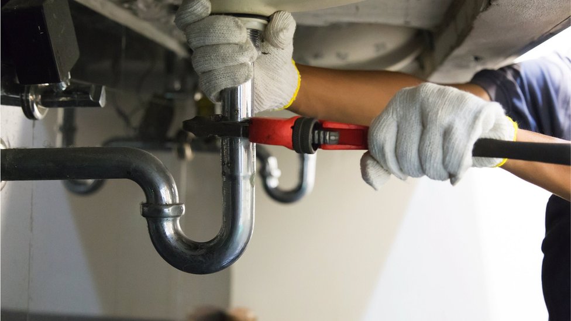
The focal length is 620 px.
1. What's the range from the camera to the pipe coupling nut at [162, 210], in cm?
Around 62.8 cm.
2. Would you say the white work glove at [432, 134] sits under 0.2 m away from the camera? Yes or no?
No.
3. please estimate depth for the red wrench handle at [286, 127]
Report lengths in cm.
Around 59.5 cm.
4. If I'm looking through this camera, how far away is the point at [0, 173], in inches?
Around 24.5 in.
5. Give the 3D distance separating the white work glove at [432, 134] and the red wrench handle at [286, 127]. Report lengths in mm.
Around 138 mm.
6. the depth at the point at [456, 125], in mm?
Around 539 mm.
